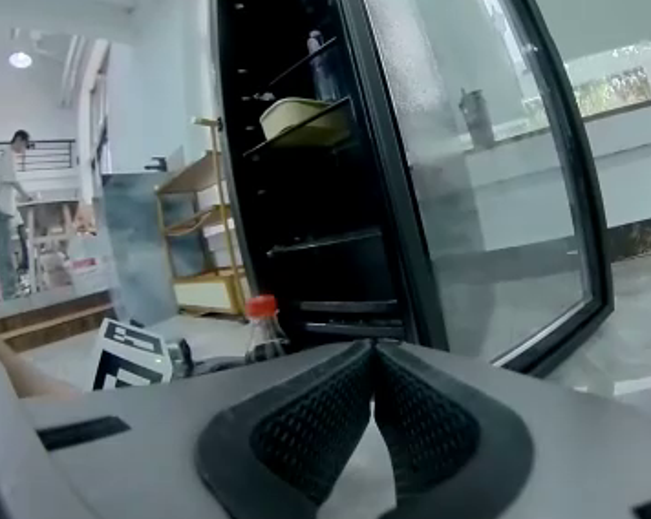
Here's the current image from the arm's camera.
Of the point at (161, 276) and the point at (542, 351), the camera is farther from the point at (161, 276).
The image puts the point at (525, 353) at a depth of 12.1 in.
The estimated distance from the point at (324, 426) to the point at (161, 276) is 64.6 in.
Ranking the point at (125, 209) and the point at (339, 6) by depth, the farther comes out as the point at (125, 209).
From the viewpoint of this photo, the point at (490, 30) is 11.8 in away.
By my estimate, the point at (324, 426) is 3.6 in from the camera.
